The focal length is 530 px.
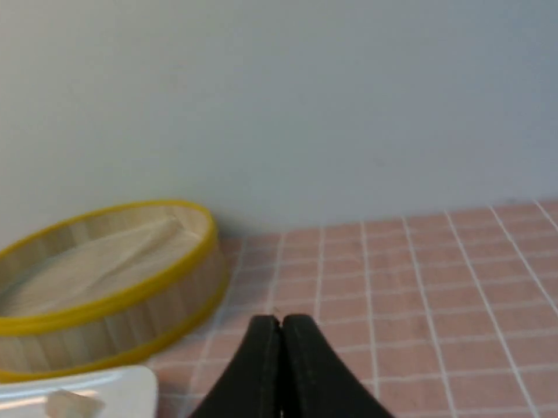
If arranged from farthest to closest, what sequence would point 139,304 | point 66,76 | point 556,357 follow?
1. point 66,76
2. point 139,304
3. point 556,357

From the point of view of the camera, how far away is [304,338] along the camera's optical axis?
0.332ft

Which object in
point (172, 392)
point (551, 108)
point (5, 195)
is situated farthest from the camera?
point (5, 195)

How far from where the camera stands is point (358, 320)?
458mm

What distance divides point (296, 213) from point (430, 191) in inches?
6.33

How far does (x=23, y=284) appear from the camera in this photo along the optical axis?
591 millimetres

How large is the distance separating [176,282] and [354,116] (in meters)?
0.28

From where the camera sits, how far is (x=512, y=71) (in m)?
0.56

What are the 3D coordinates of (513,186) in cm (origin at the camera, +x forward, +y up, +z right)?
(61.1, 2.6, 26.6)

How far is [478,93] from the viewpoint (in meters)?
0.57

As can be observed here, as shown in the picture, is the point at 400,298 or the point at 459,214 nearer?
the point at 400,298

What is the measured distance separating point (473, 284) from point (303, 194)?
0.23 meters

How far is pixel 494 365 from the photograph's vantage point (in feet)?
1.24

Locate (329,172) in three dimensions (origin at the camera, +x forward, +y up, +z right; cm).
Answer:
(62.8, 4.3, 6.0)

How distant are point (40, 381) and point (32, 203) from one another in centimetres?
32.9

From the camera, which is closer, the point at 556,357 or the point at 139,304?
the point at 556,357

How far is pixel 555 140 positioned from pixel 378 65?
0.688 feet

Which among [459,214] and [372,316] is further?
[459,214]

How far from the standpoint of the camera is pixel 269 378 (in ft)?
0.28

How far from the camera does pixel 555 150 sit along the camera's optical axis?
1.934ft

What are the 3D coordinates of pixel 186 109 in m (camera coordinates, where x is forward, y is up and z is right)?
(0.616, 0.117, -0.108)

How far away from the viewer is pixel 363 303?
1.580 feet

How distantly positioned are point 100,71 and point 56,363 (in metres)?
0.34
